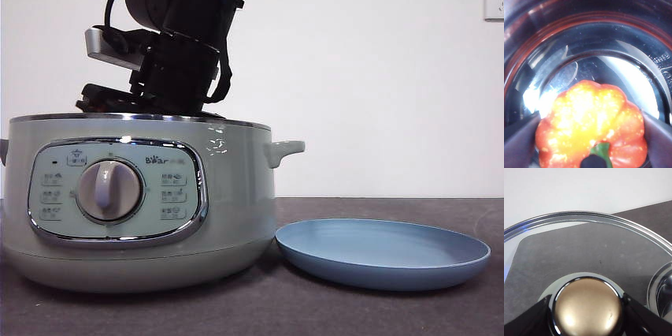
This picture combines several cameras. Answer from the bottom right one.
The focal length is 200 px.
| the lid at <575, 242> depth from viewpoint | 78.4 cm |
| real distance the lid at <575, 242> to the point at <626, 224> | 60.4 cm |
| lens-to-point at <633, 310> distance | 10.3 cm |
